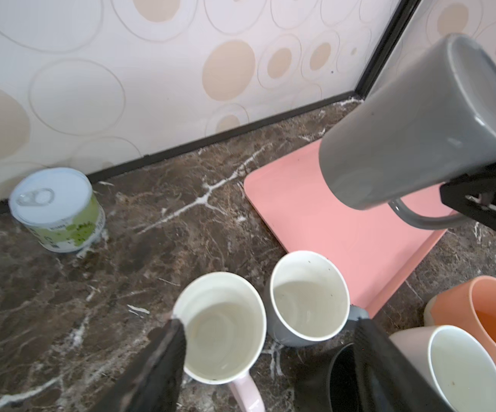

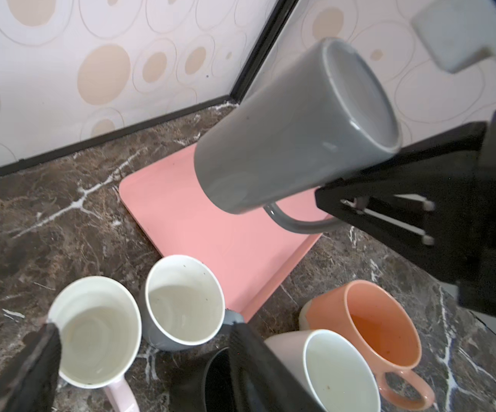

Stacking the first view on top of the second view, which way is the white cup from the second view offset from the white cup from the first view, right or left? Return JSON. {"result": "left"}
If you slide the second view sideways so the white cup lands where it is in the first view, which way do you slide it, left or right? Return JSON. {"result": "right"}
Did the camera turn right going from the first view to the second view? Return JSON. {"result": "yes"}
